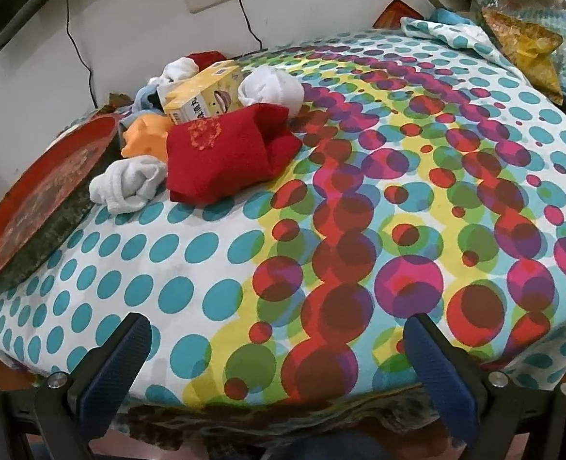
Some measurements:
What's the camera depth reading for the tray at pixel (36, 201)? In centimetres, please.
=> approx. 36.4 cm
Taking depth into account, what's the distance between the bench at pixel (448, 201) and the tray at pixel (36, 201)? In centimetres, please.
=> approx. 54.1 cm
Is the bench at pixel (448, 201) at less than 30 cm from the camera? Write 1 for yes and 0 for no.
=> 1
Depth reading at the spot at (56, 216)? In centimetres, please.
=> approx. 23.1 cm
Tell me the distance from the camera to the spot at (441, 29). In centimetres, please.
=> approx. 29.6 cm
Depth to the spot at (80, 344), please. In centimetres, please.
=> approx. 15.9 cm
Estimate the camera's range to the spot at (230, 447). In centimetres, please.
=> approx. 52.3 cm
